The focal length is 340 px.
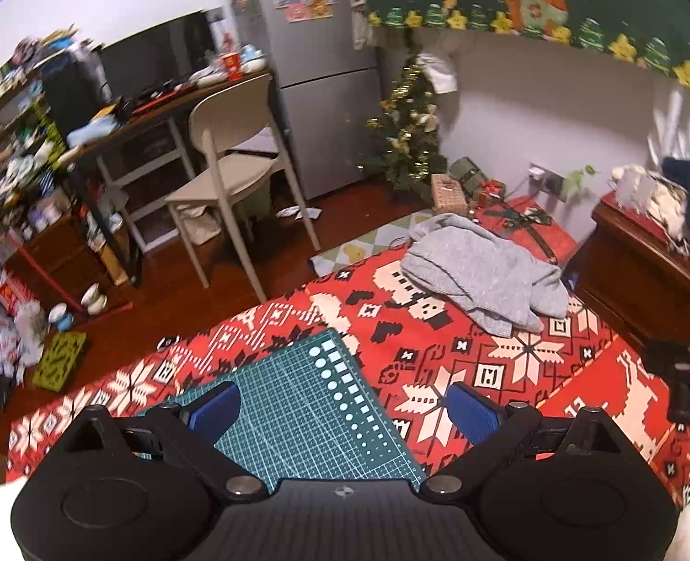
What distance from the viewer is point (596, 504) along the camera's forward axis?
41mm

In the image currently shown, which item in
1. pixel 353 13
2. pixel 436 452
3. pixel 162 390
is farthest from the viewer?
pixel 353 13

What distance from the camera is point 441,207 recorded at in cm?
119.0

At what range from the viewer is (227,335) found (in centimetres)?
45.9

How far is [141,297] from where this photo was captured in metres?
1.39

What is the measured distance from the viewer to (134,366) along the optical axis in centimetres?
44.0

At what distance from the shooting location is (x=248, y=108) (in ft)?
3.02

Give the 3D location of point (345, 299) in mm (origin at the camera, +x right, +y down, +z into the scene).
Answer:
(1, 26, 474)

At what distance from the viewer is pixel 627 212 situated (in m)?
0.53

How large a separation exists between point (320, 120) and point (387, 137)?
1.060 feet

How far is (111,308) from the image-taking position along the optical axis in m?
1.37

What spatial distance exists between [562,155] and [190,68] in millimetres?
1744

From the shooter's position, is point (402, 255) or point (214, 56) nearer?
point (402, 255)

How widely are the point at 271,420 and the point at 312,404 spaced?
5.0 centimetres

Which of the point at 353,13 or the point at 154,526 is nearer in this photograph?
the point at 154,526

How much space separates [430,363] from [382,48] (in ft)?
5.02

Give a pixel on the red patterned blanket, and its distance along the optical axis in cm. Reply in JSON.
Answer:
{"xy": [437, 353], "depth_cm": 38.4}

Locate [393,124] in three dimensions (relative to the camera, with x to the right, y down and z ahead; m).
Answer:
(0.214, -0.693, 1.391)
